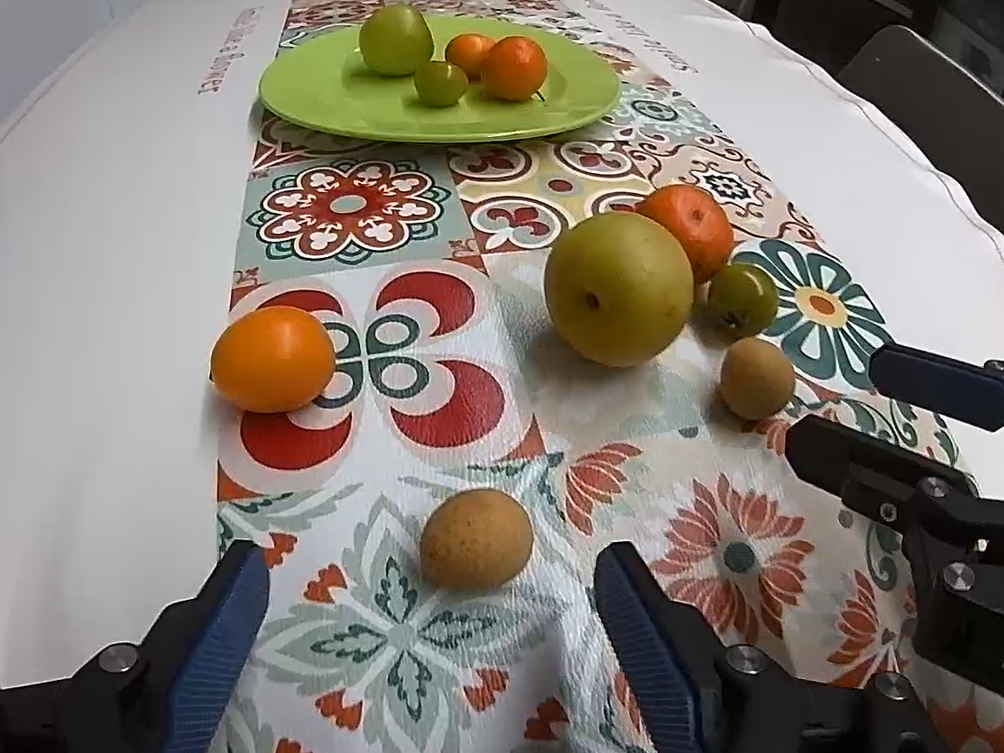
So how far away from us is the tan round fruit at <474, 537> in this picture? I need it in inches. Approximately 4.9 inches.
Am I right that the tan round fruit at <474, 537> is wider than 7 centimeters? No.
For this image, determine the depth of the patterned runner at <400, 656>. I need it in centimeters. Approximately 13.0 centimeters.
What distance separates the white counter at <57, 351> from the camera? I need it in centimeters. Approximately 19.1 centimeters.
